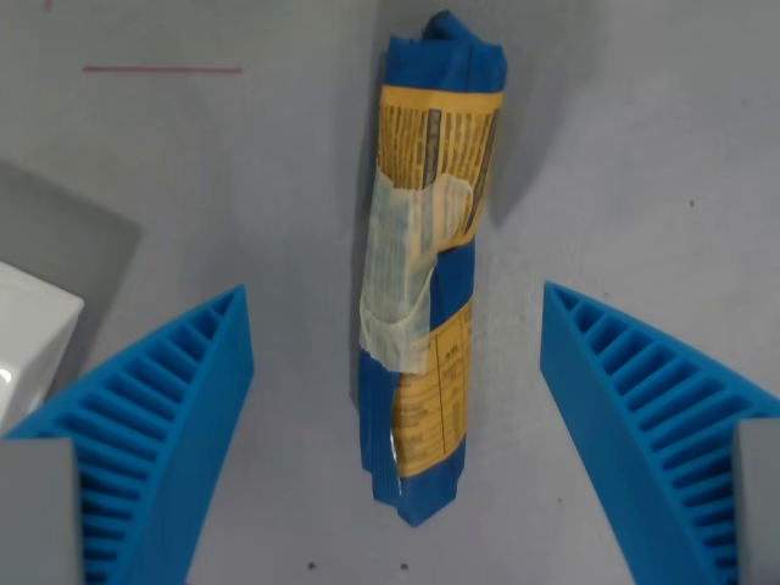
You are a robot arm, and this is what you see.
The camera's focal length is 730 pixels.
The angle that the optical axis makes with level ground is 66 deg.
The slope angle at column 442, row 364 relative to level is 48 deg.
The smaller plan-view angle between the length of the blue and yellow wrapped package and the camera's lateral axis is 88 deg.
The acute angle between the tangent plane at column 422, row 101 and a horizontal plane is 42 deg.
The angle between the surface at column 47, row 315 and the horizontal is 89 deg.
